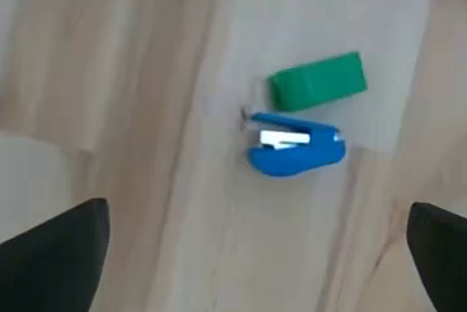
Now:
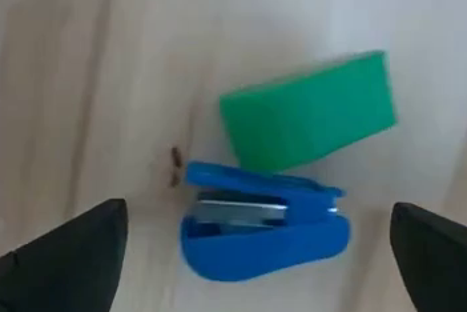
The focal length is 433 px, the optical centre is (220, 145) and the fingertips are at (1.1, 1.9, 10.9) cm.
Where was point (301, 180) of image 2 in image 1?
[316, 122]
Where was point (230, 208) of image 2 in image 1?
[278, 135]
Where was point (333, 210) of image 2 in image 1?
[335, 137]
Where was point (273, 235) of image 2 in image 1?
[302, 149]
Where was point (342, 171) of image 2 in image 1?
[338, 118]
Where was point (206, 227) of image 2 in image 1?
[265, 145]
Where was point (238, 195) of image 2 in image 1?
[282, 128]
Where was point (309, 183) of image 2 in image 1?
[321, 121]
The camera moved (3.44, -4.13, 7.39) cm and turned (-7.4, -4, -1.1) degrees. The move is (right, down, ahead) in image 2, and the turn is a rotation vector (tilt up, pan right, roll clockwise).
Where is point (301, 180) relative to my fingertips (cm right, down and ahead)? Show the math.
In image 1: (316, 122)
Lens distortion: small
With the camera's turn undone = (316, 122) rotated by (7.4, 4, 1.1) degrees = (351, 66)
Disparity in y = 66 - 180 = -114 px
Pixels from centre = 66 - 145 = -79 px
Depth = (focal length × move down - pixels from centre × move ahead) / disparity = (433 × (-4.13) - (-79) × 7.39) / (-114) = (-1788.29 - (-583.81)) / (-114) = -1204.48 / (-114) = 10.6 cm
Right of the camera = (x - centre x) × depth / focal length = (301 - 220) × 10.6 / 433 = 2.0 cm
Down from the camera = (y - centre y) × depth / focal length = (180 - 145) × 10.6 / 433 = 0.9 cm
From the fingertips = (right, down, depth) - fingertips = (2.0, 0.9, 10.6) - (1.1, 1.9, 10.9) = (0.9, -1.0, -0.3) cm
Would closing now pinch that exact spot? maybe
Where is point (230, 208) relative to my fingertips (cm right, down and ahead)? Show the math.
In image 1: (278, 135)
Lens distortion: small
With the camera's turn undone = (278, 135) rotated by (7.4, 4, 1.1) degrees = (311, 80)
Disparity in y = 80 - 208 = -128 px
Pixels from centre = 80 - 145 = -65 px
Depth = (focal length × move down - pixels from centre × move ahead) / disparity = (433 × (-4.13) - (-65) × 7.39) / (-128) = (-1788.29 - (-480.35)) / (-128) = -1307.94 / (-128) = 10.2 cm
Right of the camera = (x - centre x) × depth / focal length = (230 - 220) × 10.2 / 433 = 0.2 cm
Down from the camera = (y - centre y) × depth / focal length = (208 - 145) × 10.2 / 433 = 1.5 cm
From the fingertips = (right, down, depth) - fingertips = (0.2, 1.5, 10.2) - (1.1, 1.9, 10.9) = (-0.9, -0.4, -0.7) cm
Would closing now pinch that exact spot? yes
